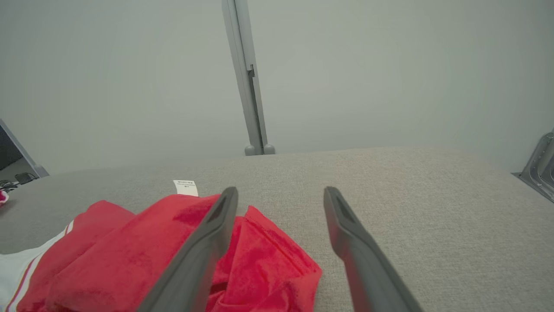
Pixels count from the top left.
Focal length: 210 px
The camera sees the garment at 143,251 at a depth of 18 cm.
From pixel 515,170 to the garment at 143,251 it is 116 cm.
Of the two, pixel 470,153 and pixel 507,279, the farther is pixel 470,153.
From the lens, pixel 329,280 is about 21 cm away.
The distance from the camera to pixel 168,251 is 18 cm.
Of pixel 169,121 and pixel 339,230, the one nearer the lens is pixel 339,230.
In camera coordinates, pixel 515,170 has a depth of 75 cm.
